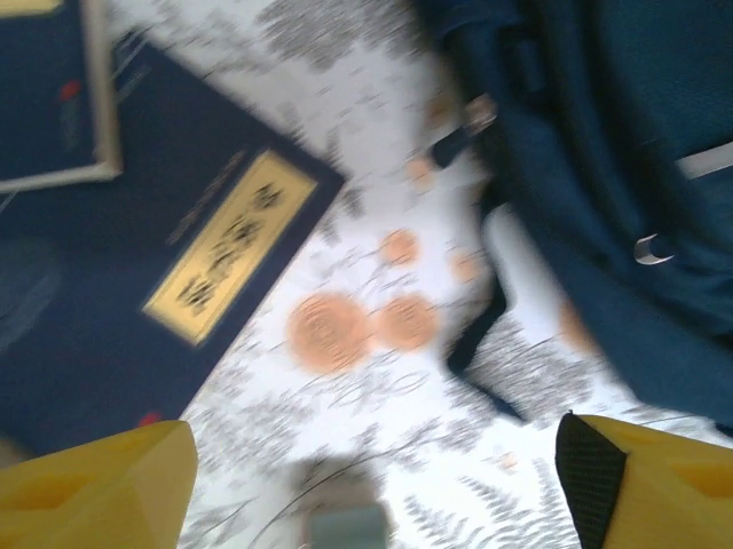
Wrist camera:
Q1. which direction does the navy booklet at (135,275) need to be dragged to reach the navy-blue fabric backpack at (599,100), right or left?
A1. right

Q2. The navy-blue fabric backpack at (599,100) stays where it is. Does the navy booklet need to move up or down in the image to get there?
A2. up

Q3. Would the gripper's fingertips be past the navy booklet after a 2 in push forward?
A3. no

